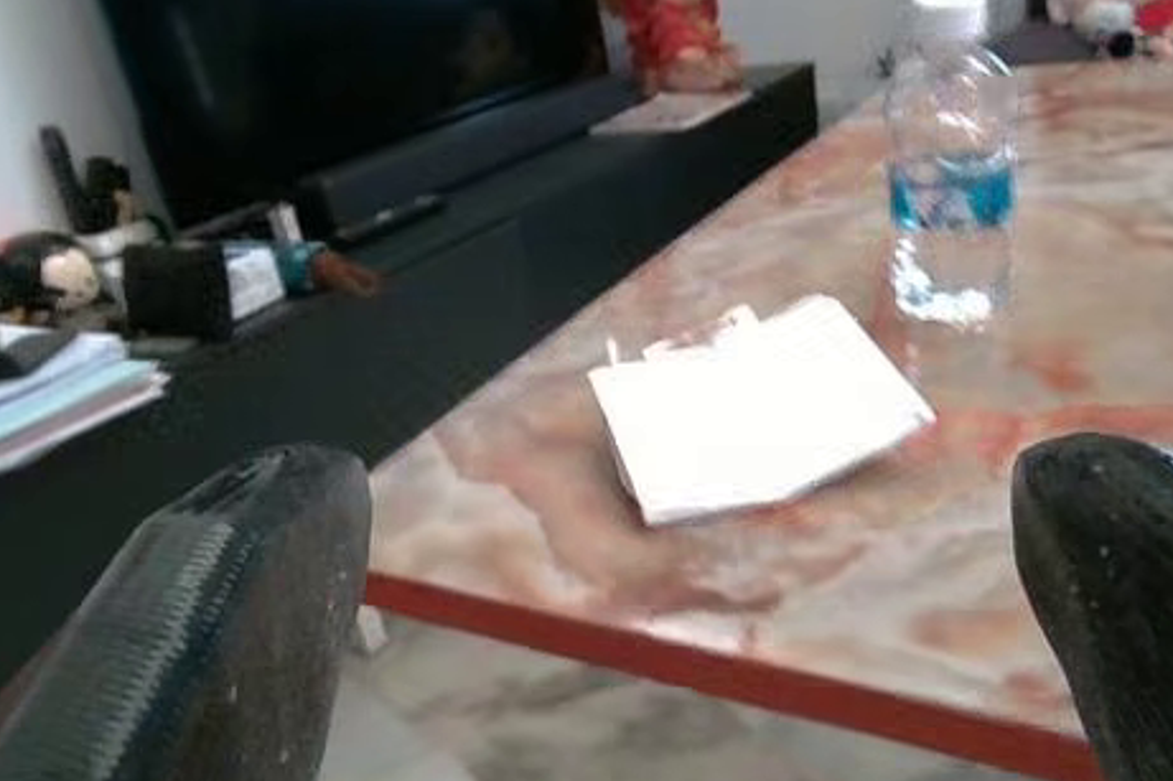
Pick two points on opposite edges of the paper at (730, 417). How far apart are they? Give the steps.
Physical size ≈ 11.1 cm
Opposite edges: (618, 466), (880, 353)
Size in pixels = √((880 − 618)² + (466 − 353)²) = 285 px
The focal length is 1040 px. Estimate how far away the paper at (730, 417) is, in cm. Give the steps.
Distance = focal length × physical size ÷ size in pixels = 1040 × 11.1 ÷ 285 = 40.5 cm
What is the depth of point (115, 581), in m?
0.069
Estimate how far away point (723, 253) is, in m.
0.634
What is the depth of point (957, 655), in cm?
28.6
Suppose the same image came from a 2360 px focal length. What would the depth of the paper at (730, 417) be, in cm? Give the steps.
Distance = focal length × physical size ÷ size in pixels = 2360 × 11.1 ÷ 285 = 91.9 cm
